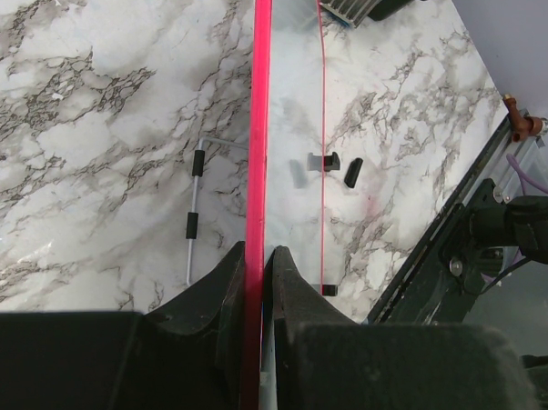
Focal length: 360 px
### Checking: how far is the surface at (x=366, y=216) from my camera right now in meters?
The surface at (x=366, y=216) sits about 0.473 m away.

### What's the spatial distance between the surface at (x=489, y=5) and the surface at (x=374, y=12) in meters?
Best guess: 0.286 m.

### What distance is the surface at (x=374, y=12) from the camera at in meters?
I'd estimate 0.503 m.

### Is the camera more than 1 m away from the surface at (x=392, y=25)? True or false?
false

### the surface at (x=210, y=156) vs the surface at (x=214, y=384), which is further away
The surface at (x=210, y=156), by depth.

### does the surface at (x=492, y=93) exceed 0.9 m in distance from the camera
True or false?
false

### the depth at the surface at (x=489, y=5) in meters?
Depth: 0.633 m.

